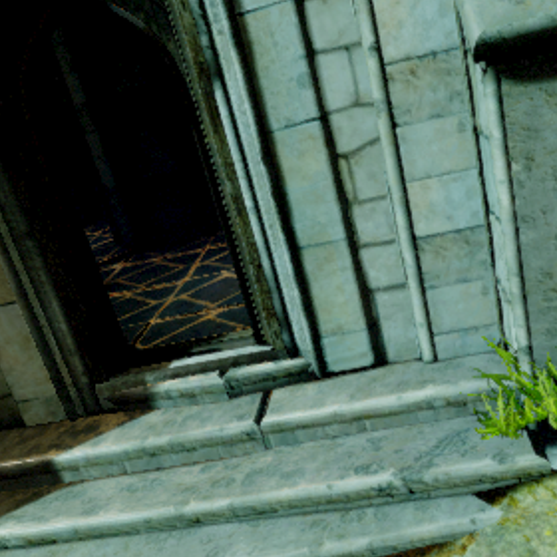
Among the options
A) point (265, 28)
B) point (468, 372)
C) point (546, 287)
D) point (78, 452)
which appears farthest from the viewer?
point (78, 452)

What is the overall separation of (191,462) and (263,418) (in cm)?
56

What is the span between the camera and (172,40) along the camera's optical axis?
3.83 m

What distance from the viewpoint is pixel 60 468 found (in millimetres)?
4244

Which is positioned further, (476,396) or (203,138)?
(203,138)

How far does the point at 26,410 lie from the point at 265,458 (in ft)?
6.10

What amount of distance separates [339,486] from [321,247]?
4.71ft

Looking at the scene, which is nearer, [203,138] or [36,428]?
[203,138]

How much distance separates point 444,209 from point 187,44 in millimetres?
1765

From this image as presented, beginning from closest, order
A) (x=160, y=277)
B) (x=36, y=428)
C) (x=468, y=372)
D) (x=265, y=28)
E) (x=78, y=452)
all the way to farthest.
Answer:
(x=265, y=28) → (x=468, y=372) → (x=78, y=452) → (x=36, y=428) → (x=160, y=277)

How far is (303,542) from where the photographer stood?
3.33 m

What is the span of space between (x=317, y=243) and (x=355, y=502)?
1.55 meters

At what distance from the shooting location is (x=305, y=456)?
381 centimetres

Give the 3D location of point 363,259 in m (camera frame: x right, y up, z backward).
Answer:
(0.55, 0.11, -4.00)

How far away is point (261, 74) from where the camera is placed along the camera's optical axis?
145 inches

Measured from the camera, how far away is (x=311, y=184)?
3.84m

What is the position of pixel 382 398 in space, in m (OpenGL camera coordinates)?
(0.65, -0.74, -3.83)

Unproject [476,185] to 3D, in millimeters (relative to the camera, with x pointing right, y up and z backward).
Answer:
(1182, 541, -3699)

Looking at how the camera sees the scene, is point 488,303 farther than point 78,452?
No

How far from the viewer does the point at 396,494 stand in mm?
3377

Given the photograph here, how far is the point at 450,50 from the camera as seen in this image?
347 centimetres

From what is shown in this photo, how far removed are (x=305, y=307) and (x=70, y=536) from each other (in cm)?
195

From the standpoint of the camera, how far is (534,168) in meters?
2.99
